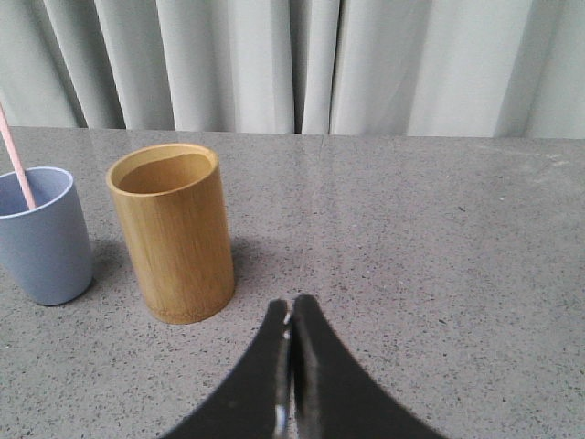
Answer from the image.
How much is the width of the bamboo cup at (167, 210), in centimetres? A rough figure will do. Say it as you would aloud.
eight centimetres
quick check: the bamboo cup at (167, 210) or the pale pink chopstick at (29, 196) closer to cam?
the bamboo cup
If you measured the bamboo cup at (167, 210) with a tape, what would you get along its longest side, in centimetres? A rough figure will do. Say it as you would aloud.
fifteen centimetres
